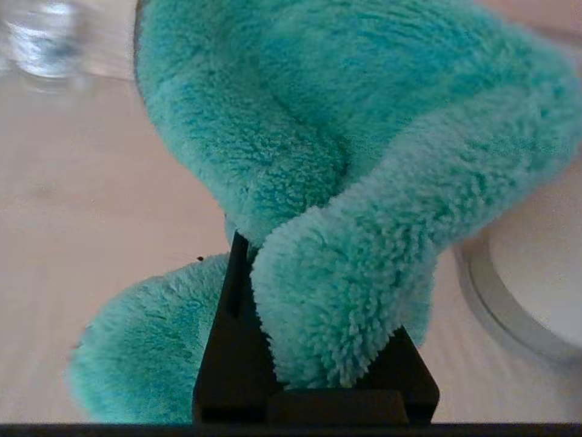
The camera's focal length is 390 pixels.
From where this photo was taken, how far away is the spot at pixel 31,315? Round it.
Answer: 30 cm
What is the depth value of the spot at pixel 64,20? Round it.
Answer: 40 cm
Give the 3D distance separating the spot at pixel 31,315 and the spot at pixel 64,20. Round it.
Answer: 31 cm
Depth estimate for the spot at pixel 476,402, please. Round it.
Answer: 35 cm
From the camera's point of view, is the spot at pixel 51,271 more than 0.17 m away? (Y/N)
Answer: Y
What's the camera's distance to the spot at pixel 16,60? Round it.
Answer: 42 cm
